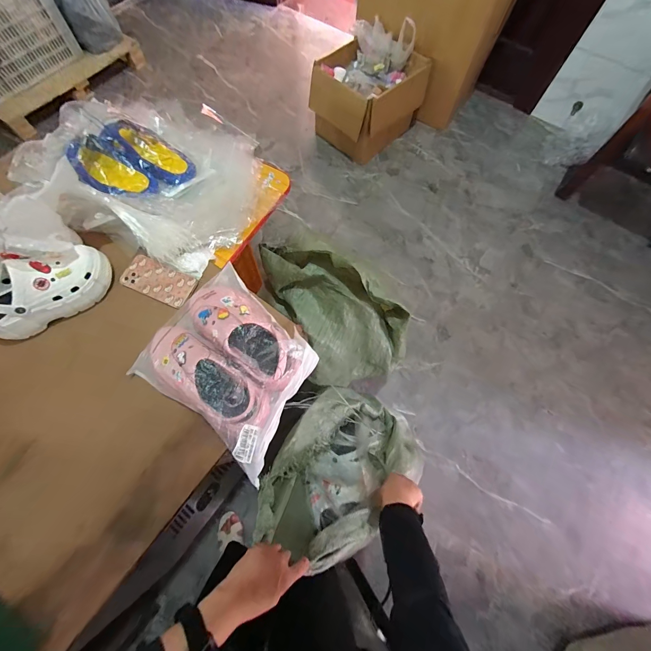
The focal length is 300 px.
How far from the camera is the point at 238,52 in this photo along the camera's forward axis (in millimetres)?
1867

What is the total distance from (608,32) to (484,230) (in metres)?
0.945

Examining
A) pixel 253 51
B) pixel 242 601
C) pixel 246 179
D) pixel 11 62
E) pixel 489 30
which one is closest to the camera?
pixel 242 601

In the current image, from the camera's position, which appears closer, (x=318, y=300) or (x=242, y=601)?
(x=242, y=601)

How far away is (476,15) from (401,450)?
69.07 inches

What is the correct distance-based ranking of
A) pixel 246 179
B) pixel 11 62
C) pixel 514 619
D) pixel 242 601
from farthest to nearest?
pixel 11 62 > pixel 514 619 > pixel 246 179 > pixel 242 601

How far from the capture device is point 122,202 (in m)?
0.638

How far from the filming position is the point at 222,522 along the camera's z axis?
3.381 ft

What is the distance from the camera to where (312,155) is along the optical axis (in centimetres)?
164.4

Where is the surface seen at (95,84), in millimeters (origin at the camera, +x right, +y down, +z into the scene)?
(-1287, -1347, 1678)

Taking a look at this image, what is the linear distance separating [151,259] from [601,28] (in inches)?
82.46

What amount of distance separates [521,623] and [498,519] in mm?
277

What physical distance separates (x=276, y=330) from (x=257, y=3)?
2.548 meters

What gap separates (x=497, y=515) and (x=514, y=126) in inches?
75.80

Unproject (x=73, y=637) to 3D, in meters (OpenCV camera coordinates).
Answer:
(-0.397, 0.492, 0.473)

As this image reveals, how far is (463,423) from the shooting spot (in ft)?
3.771

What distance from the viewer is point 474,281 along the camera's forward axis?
1373 mm

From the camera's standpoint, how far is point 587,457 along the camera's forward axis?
1128mm

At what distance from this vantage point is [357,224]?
150.7 centimetres

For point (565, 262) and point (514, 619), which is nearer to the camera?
point (514, 619)

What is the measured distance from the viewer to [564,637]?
895 millimetres

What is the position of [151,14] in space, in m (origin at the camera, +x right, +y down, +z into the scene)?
(-1.090, -1.946, 1.875)

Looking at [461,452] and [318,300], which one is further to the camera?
[461,452]
